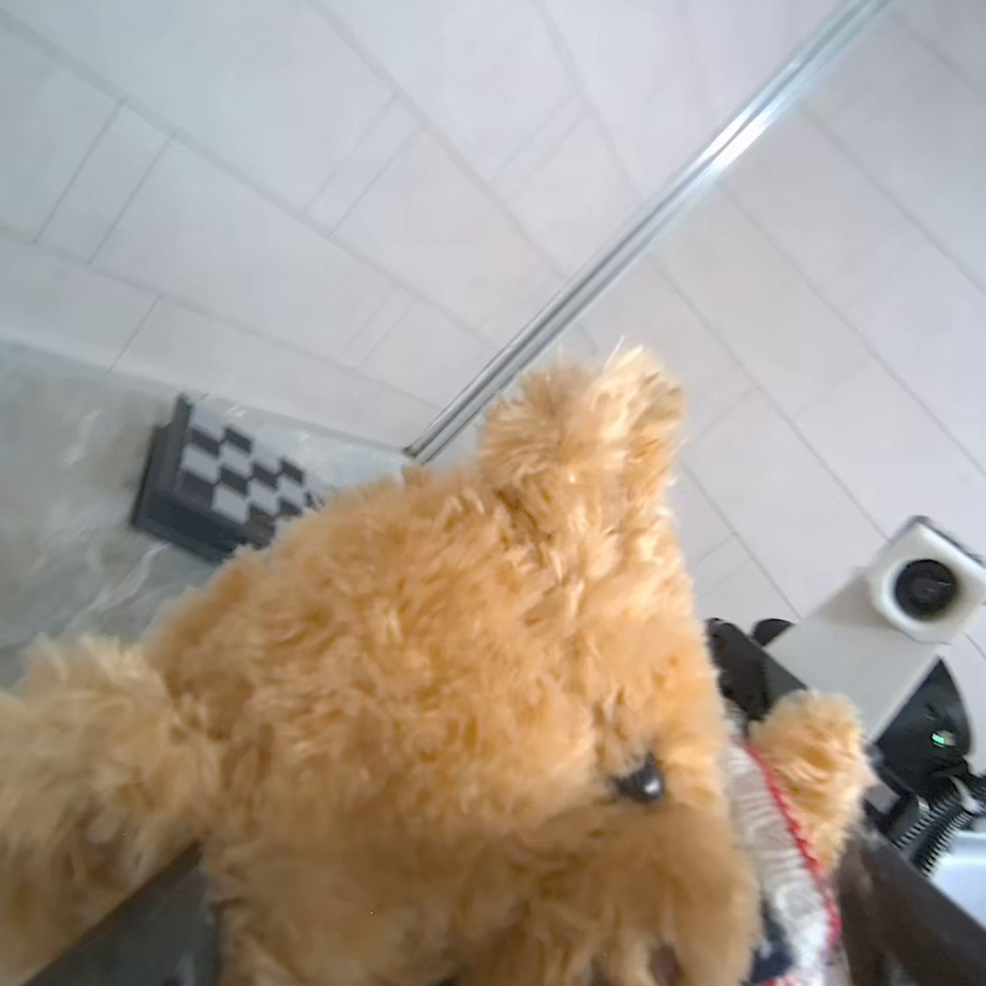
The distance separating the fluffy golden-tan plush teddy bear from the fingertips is 28 mm.
